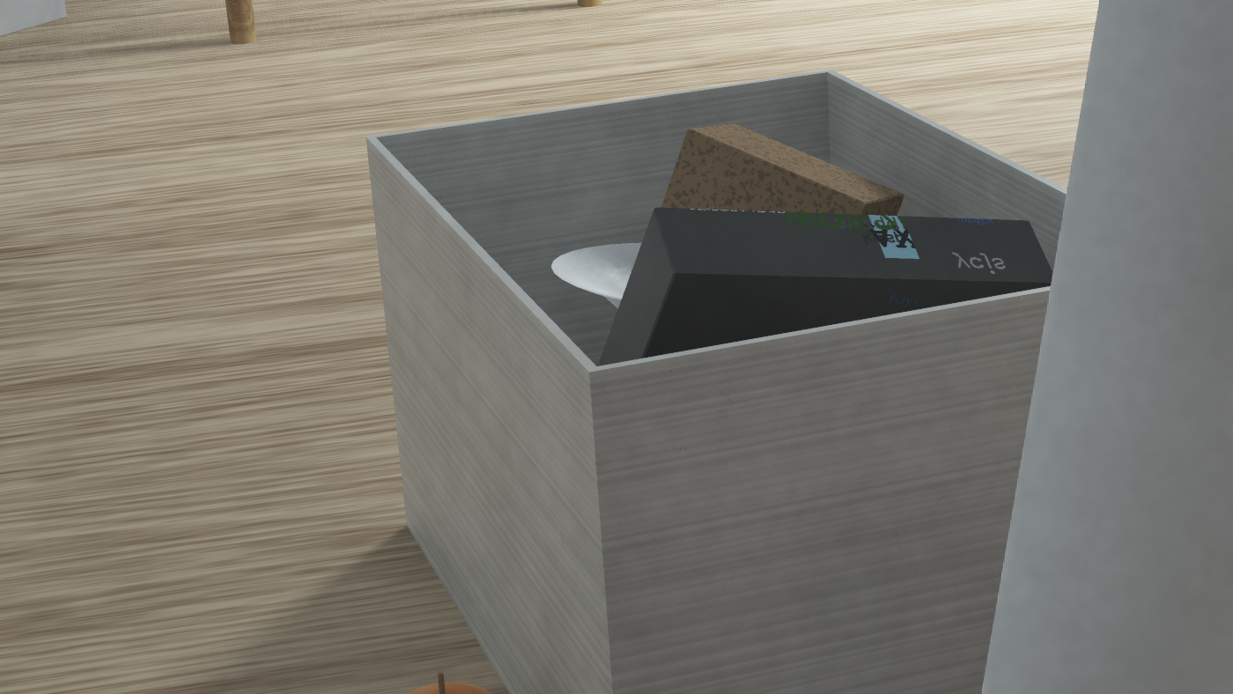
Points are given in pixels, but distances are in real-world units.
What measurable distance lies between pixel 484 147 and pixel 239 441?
0.295 metres

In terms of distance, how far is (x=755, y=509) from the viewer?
0.885 m

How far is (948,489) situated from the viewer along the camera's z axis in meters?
0.910

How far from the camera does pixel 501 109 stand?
2.118 m

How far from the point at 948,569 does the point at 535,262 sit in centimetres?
38.2

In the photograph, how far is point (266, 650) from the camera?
1.132 m

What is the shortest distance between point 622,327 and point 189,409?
0.542 m

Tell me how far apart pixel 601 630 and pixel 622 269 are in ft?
0.984

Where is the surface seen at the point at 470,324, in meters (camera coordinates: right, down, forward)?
(-0.065, -0.010, 1.022)

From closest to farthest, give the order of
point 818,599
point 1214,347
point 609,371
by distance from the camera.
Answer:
point 1214,347, point 609,371, point 818,599

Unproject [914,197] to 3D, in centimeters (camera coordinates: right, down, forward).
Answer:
(15.1, -7.6, 116.9)

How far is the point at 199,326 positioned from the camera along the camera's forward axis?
1598 millimetres

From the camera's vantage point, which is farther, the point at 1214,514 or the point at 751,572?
the point at 751,572

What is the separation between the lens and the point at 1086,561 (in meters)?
0.601

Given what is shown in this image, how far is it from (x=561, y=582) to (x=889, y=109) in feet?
1.191

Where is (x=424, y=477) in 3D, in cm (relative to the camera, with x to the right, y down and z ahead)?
(-9.9, 6.7, 118.7)

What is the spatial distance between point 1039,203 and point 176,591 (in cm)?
49.0

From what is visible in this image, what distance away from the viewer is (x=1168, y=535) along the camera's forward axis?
588 millimetres

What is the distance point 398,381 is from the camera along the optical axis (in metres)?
1.213

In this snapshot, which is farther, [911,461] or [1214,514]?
[911,461]

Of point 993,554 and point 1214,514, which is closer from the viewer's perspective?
point 1214,514

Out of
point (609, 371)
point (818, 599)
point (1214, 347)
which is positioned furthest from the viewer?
point (818, 599)

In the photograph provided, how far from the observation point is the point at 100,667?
1.127 m
